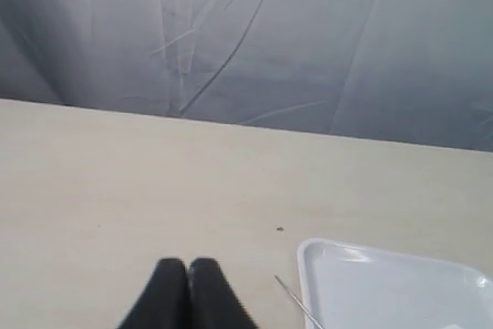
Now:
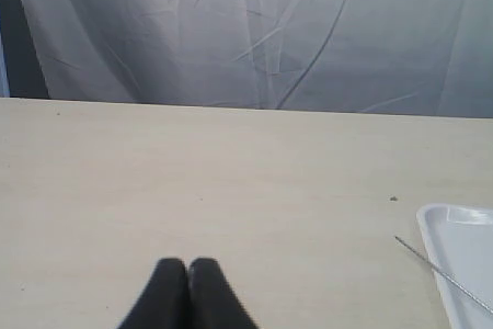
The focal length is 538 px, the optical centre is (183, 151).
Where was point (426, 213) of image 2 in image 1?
[306, 249]
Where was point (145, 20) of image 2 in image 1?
[55, 5]
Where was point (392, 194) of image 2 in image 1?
[279, 224]
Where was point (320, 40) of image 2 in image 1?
[232, 45]
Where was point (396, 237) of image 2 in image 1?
[275, 276]
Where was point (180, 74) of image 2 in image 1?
[90, 63]
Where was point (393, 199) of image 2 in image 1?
[280, 229]
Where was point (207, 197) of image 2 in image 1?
[104, 225]
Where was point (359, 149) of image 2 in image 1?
[256, 171]
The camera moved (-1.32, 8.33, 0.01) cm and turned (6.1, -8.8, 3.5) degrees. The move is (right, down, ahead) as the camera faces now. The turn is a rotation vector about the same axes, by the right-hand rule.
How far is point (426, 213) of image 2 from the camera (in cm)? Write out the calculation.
In image 1: (306, 249)
Lens distortion: small
Without the rotation = (306, 249) rotated by (-6.1, 8.8, -3.5) degrees = (410, 305)
Shift in y = 305 - 213 = 92 px
Pixels from centre = 305 - 151 = 154 px
Depth = (focal length * move down - pixels from centre * move ahead) / shift = (538 * 8.33 - 154 * 0.01) / 92 = (4481.54 - 1.54) / 92 = 4480 / 92 = 48.7 cm
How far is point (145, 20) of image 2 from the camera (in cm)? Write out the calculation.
In image 1: (55, 5)
Lens distortion: small
Without the rotation = (55, 5) rotated by (-6.1, 8.8, -3.5) degrees = (135, 73)
Shift in y = 73 - 20 = 53 px
Pixels from centre = 73 - 151 = -78 px
Depth = (focal length * move down - pixels from centre * move ahead) / shift = (538 * 8.33 - (-78) * 0.01) / 53 = (4481.54 - (-0.78)) / 53 = 4482.32 / 53 = 84.6 cm
